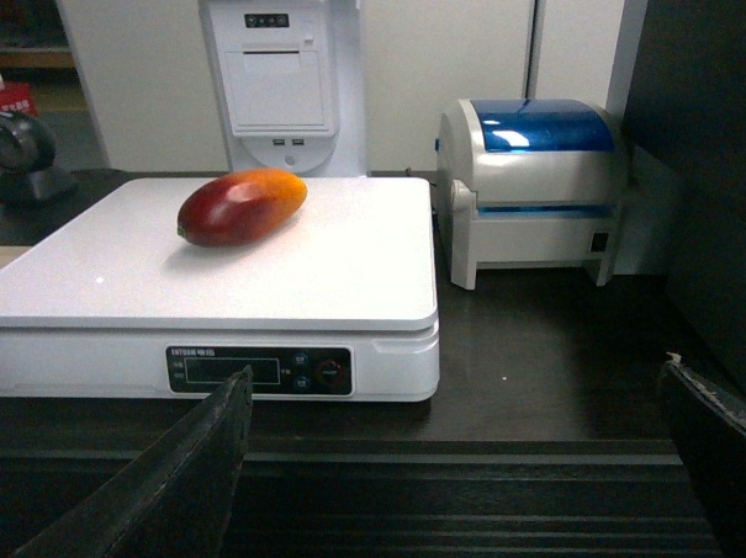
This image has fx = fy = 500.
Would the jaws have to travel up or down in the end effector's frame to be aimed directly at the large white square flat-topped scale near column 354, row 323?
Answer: down
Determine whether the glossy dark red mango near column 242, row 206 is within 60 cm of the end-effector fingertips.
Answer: yep
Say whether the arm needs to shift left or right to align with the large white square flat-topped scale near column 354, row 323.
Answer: left
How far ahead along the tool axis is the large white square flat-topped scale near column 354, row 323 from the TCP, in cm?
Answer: 20.2 cm
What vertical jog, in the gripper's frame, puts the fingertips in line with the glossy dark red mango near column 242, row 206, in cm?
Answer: down by 8.5 cm
